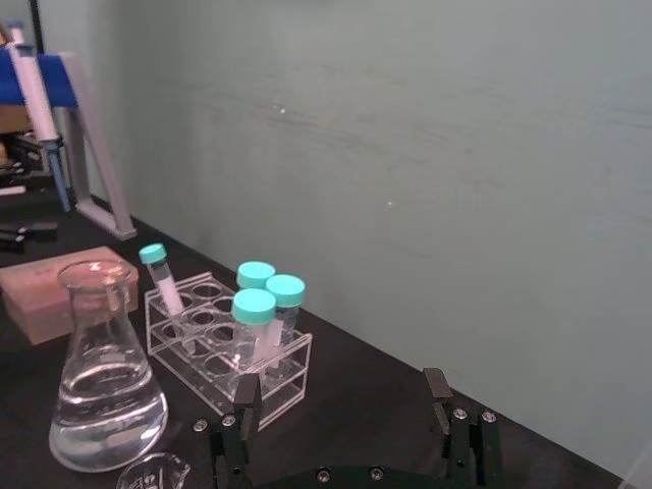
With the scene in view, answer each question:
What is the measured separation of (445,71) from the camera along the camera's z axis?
0.690 metres

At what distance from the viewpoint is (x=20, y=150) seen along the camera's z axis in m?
1.592

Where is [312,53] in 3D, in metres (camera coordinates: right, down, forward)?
(-0.026, -0.405, 0.841)

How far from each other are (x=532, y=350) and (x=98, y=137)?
0.820 meters

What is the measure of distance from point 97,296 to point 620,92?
681 millimetres

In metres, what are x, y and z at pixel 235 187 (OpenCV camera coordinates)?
(-0.241, -0.158, 1.092)

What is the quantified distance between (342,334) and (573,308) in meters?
0.433

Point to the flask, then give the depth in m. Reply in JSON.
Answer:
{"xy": [103, 377], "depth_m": 0.286}

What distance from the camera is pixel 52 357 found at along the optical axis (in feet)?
1.294

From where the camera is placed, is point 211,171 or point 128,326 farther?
point 211,171

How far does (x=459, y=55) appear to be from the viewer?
669 mm

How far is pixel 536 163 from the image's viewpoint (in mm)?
644

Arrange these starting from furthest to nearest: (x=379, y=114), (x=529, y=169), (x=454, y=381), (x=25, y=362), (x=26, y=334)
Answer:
(x=454, y=381)
(x=379, y=114)
(x=529, y=169)
(x=26, y=334)
(x=25, y=362)

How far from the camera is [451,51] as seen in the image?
26.58 inches

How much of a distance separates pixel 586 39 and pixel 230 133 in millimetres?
784

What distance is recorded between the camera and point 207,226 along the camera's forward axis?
1224 millimetres

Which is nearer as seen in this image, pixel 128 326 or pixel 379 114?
pixel 128 326

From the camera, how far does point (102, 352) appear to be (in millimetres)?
282
